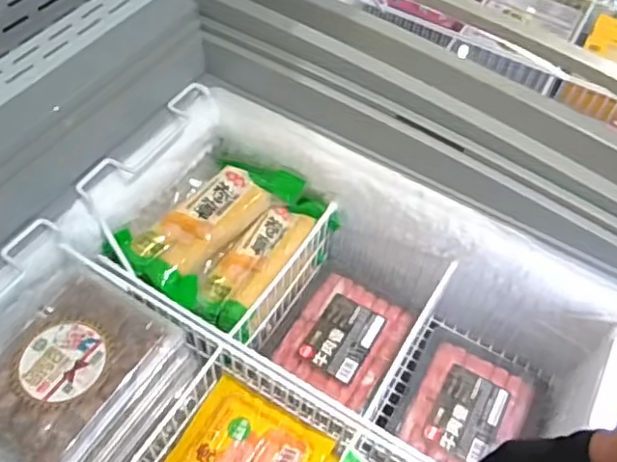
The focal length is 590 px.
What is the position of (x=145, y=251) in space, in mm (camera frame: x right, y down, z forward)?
(-215, 27, 782)

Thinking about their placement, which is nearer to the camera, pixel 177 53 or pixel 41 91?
pixel 41 91

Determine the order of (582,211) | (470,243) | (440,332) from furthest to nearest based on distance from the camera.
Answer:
(440,332) → (470,243) → (582,211)

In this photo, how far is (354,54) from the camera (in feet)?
2.38

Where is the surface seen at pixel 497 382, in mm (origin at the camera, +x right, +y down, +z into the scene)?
(266, 213, 822)

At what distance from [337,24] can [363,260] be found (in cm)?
35.6

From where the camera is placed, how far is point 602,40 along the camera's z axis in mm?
1086

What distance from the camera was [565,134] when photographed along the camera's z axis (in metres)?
0.70

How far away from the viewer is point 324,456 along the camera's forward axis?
71.8 centimetres

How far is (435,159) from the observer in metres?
0.72

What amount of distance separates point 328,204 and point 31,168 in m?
0.39

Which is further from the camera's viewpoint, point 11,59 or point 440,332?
point 440,332

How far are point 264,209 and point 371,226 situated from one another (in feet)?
0.52

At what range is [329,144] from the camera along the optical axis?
0.79 m

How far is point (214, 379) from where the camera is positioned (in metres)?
0.77

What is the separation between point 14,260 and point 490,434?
625 millimetres

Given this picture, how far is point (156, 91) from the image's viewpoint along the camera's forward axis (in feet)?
2.66

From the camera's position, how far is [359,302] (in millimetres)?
889

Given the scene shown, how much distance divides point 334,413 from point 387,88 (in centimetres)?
39.4

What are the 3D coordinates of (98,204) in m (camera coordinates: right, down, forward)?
(-0.260, -0.033, 0.735)

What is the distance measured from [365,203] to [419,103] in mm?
166

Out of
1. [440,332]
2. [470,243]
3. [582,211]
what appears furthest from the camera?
[440,332]

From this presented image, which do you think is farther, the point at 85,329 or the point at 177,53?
the point at 177,53
